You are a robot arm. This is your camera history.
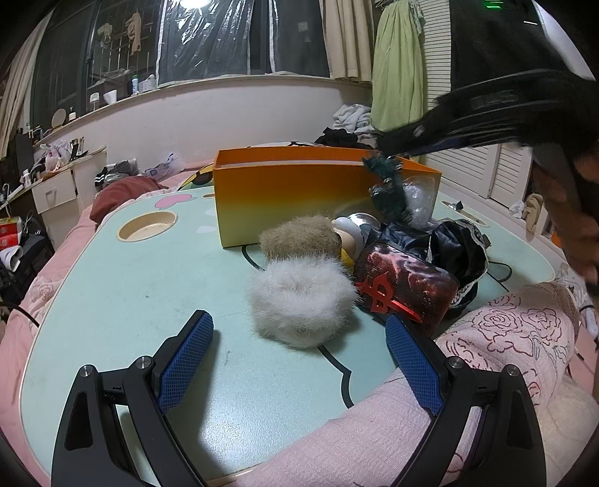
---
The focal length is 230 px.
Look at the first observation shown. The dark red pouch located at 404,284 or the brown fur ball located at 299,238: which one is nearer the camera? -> It's the dark red pouch.
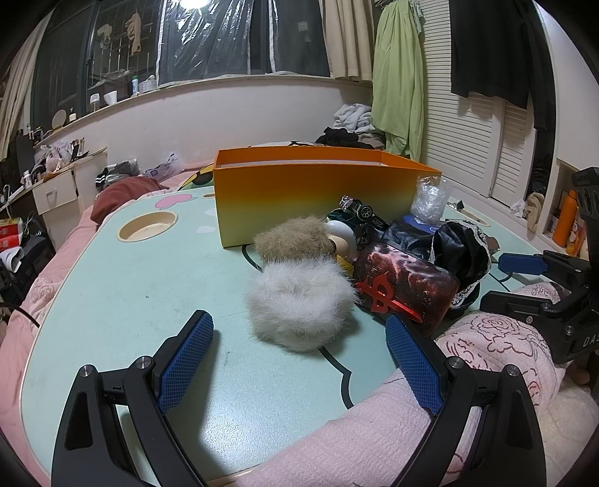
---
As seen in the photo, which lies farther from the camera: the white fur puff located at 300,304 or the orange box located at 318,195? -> The orange box is the more distant one.
